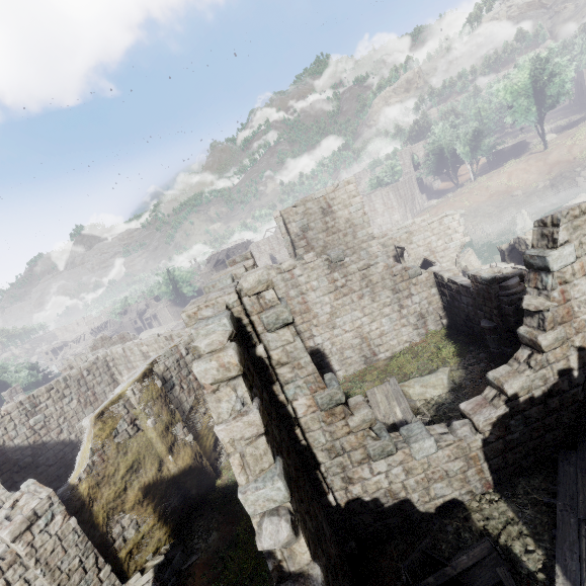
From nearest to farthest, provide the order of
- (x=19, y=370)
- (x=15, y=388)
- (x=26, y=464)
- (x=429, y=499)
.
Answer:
(x=429, y=499)
(x=26, y=464)
(x=15, y=388)
(x=19, y=370)

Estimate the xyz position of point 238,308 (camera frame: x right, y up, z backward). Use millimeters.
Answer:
(-1209, -346, -7132)

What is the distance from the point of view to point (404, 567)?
786 cm

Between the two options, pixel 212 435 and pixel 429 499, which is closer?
pixel 429 499

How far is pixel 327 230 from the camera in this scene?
21.3 meters

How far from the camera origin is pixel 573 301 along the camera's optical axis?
8088 millimetres

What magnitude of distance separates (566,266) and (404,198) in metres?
46.4

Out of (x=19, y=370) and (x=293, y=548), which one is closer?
(x=293, y=548)

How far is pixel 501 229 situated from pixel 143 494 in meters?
42.9

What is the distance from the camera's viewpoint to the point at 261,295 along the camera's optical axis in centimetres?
742

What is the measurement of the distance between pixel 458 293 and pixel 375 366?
18.3 feet

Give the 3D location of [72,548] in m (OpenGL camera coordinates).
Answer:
(-6.75, -7.81, -9.68)

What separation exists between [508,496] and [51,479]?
21752mm

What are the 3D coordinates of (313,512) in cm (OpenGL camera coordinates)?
(42, -457, -662)

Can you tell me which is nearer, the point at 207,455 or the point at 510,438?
the point at 510,438

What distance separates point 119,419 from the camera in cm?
1202

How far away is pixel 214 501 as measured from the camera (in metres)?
13.4

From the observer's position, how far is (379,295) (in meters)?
17.2

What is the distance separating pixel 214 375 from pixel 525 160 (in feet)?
187

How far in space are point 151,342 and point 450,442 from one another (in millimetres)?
16666

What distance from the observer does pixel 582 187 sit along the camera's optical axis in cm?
3808

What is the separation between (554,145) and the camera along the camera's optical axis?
46.3 meters

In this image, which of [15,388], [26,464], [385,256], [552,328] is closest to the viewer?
[552,328]
